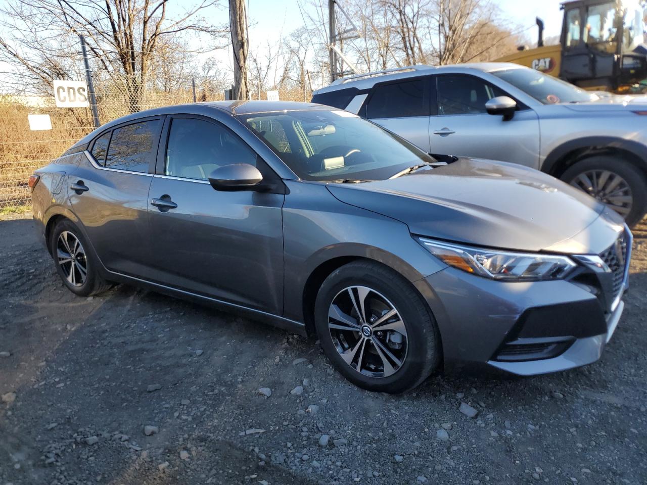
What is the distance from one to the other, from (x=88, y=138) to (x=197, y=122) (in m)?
1.45

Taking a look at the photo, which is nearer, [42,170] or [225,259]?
[225,259]

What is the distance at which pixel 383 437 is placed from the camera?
2512 millimetres

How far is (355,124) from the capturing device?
3.98 meters

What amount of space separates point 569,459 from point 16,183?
1037 centimetres

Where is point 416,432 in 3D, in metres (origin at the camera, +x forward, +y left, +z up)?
(2.54, -0.45, -0.92)

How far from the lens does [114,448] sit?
2527mm

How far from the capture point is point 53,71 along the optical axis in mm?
14328

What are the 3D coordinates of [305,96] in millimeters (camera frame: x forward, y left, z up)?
(13492, 462, 3753)

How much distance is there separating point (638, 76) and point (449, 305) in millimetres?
10719

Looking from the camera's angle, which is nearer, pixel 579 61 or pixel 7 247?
pixel 7 247

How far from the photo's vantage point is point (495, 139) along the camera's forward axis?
219 inches

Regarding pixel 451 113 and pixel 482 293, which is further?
pixel 451 113

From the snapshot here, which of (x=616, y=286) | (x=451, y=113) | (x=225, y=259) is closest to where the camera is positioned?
(x=616, y=286)

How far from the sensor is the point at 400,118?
6.31 metres

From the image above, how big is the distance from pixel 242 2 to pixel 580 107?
16.5 feet

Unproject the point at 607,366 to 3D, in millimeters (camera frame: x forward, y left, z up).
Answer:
(3008, -1629, -709)

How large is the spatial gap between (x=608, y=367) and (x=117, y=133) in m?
3.87

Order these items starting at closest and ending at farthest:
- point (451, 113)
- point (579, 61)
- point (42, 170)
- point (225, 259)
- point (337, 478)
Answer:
point (337, 478), point (225, 259), point (42, 170), point (451, 113), point (579, 61)

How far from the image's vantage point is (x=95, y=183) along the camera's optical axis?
4.12 metres

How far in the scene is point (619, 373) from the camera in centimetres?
292

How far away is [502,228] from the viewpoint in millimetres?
2486

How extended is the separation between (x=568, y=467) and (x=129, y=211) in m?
3.15
